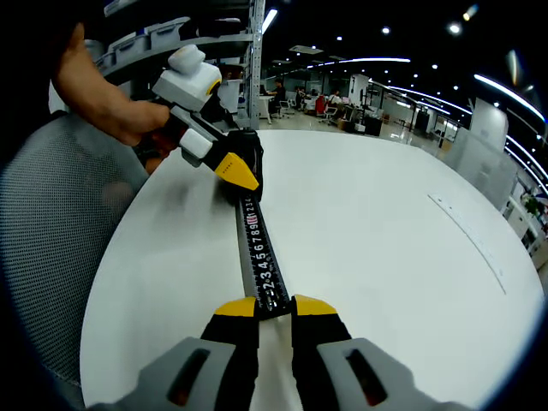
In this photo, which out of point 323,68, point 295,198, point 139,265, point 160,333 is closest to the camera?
point 160,333

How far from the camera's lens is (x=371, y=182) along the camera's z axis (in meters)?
0.31

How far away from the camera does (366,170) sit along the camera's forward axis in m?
0.35

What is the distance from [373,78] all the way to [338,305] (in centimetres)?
680.9

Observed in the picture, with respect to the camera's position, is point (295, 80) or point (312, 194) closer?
point (312, 194)

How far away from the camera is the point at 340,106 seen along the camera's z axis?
399.9 centimetres

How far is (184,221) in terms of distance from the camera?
0.20 meters

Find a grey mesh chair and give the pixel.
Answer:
(60,248)

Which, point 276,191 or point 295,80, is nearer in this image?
point 276,191

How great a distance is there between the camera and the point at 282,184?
0.927 feet

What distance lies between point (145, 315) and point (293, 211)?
205 millimetres

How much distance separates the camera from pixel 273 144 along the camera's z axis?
1.462 feet

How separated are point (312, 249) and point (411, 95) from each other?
22.495 ft

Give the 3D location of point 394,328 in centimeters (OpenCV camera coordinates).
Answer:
(10.2, 10.2, 10.9)

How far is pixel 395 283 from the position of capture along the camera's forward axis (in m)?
0.15

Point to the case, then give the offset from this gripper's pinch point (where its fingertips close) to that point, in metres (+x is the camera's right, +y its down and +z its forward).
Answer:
(256, 150), offset (-0.030, -0.135, 0.083)

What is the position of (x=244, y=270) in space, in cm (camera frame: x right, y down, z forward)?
(-3.0, 5.3, 15.5)

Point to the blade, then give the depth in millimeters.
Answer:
[259,265], 145 millimeters

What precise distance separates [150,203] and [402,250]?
1.175ft

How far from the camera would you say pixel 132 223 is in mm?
192
